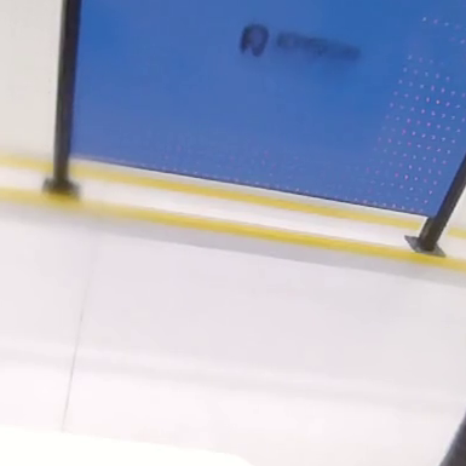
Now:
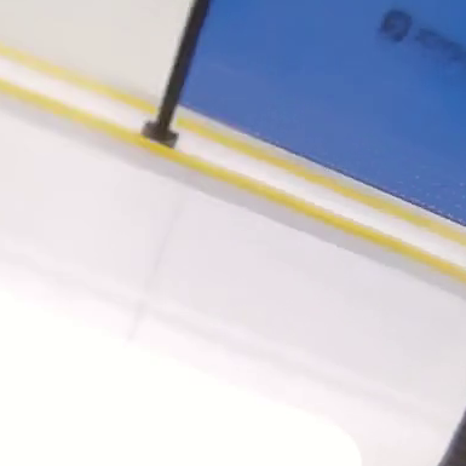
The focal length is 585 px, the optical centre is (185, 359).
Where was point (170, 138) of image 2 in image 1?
[71, 190]
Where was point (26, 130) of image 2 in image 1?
out of view
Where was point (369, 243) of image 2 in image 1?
[287, 245]
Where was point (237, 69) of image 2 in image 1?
[119, 111]
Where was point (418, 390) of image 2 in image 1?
[363, 374]
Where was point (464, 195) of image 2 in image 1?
[364, 178]
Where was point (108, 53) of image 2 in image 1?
out of view
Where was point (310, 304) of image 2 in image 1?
[241, 317]
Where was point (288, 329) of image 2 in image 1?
[225, 348]
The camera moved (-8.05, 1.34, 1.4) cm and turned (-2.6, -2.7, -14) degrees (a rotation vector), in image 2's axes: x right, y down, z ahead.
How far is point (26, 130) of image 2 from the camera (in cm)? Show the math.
Same point in image 1: out of view, so can't triangulate
Depth ~ 180.7 cm
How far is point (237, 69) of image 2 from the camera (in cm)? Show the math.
Same point in image 1: (119, 111)
Lens distortion: small
Corrected for the turn = (119, 111) rotated by (2.6, 2.7, 14) degrees = (212, 74)
Parallax in x = 212 - 237 = -25 px
Pixels from centre = 212 - 185 = 27 px
Depth = (focal length * move right - pixels from centre * move ahead) / parallax = (585 * (-8.05) - 27 * 1.4) / (-25) = (-4709.25 - 37.8) / (-25) = -4747.05 / (-25) = 189.9 cm
